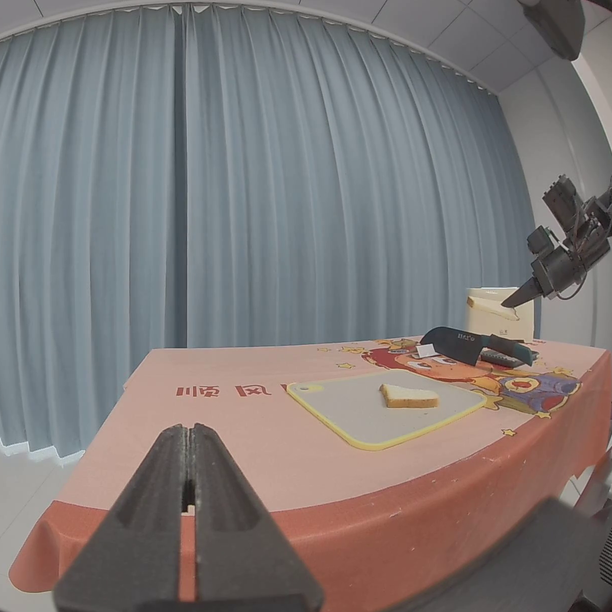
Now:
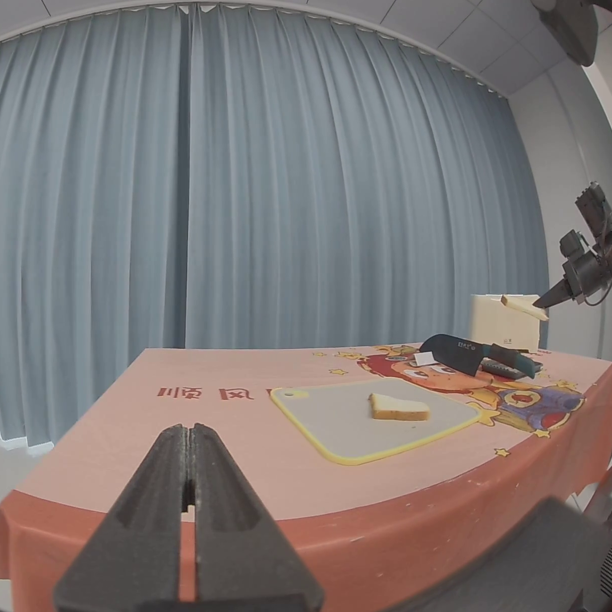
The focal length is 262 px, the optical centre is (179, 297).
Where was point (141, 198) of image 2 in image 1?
[139, 199]
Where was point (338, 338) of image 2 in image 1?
[337, 333]
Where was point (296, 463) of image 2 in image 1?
[325, 451]
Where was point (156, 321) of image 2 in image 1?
[156, 321]
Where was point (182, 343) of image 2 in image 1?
[184, 343]
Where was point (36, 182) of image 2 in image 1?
[32, 184]
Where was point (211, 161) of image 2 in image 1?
[208, 161]
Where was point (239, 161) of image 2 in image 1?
[235, 161]
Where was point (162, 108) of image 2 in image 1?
[158, 108]
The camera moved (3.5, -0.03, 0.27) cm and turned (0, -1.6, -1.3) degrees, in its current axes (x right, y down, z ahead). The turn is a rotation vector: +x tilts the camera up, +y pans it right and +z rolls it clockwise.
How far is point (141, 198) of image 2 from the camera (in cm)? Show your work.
In image 1: (139, 199)
Lens distortion: small
Corrected for the turn = (139, 199) rotated by (0, 1.6, 1.3) degrees = (149, 199)
Disparity in x = 149 - 141 = 8 px, too small to triangulate
Depth ≈ 118.7 cm
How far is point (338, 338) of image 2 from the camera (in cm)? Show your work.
In image 1: (337, 333)
Lens distortion: too large to triangulate
Depth ≈ 115.1 cm
